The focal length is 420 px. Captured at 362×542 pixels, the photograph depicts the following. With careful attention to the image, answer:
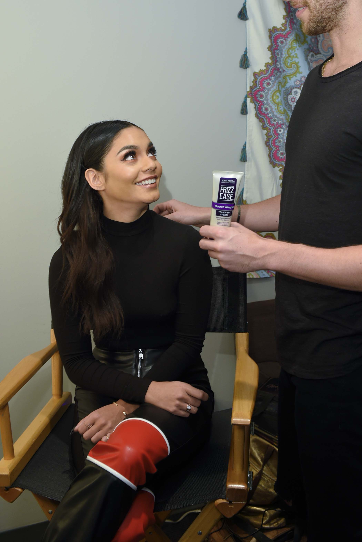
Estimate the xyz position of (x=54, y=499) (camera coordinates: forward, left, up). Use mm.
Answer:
(1149, 345, -623)

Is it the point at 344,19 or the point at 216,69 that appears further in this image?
the point at 216,69

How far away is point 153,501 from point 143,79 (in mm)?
1428

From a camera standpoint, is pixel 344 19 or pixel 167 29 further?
pixel 167 29

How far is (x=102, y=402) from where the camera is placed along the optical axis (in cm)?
130

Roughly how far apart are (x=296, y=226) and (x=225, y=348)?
1103mm

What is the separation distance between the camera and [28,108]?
1479mm

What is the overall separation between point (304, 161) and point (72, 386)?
132 centimetres

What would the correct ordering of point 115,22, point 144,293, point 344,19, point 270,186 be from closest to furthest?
1. point 344,19
2. point 144,293
3. point 115,22
4. point 270,186

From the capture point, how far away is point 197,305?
1302 mm

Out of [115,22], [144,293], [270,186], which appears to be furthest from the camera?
[270,186]

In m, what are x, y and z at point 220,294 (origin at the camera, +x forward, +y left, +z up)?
(1.50, -0.14, -0.08)

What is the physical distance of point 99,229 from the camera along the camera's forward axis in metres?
1.32

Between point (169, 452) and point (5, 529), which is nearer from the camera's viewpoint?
point (169, 452)

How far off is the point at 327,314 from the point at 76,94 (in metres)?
1.17

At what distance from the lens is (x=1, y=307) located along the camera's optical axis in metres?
1.60

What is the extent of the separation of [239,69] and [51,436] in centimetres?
160

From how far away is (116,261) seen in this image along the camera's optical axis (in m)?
1.31

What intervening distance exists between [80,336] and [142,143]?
2.05ft

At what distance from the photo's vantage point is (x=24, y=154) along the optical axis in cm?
151

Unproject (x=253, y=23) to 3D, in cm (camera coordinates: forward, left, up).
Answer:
(172, -30, 101)

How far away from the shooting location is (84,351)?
52.4 inches

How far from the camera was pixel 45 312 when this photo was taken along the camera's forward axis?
167 cm
